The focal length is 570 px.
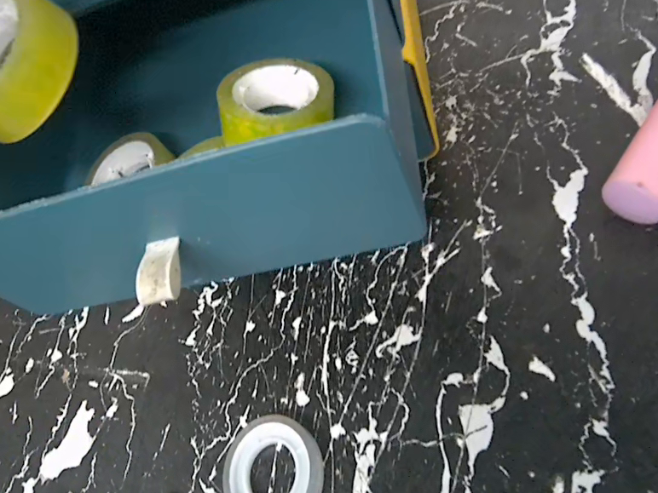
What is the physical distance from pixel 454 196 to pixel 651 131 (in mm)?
90

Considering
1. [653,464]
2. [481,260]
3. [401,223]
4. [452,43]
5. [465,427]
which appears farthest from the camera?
[452,43]

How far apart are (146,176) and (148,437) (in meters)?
0.175

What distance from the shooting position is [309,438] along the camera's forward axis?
0.880ft

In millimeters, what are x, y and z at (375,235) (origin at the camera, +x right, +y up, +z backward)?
(15, 4, -202)

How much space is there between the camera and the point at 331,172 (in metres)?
0.172

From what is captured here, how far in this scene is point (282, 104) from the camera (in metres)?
0.246

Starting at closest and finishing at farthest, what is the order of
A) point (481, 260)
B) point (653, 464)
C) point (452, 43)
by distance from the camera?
point (653, 464)
point (481, 260)
point (452, 43)

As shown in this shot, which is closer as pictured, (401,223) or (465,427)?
(401,223)

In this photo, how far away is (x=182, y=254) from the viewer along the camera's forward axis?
0.209m

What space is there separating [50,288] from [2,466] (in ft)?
0.522

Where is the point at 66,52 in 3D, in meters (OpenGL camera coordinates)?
(-0.095, 0.066, -0.195)

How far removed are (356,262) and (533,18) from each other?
0.170m

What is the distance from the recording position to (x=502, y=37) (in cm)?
33.4

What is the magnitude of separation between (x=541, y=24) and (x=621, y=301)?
15.9 centimetres

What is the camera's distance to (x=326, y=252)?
0.210 m

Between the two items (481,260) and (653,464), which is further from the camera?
(481,260)

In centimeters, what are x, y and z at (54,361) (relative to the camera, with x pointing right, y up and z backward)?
(-17.0, -6.5, -34.7)

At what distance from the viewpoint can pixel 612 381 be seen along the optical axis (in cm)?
24.2

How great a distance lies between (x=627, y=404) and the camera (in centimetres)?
23.7

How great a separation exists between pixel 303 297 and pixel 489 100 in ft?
0.473

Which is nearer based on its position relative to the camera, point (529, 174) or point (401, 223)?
point (401, 223)

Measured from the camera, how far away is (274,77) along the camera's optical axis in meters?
0.241
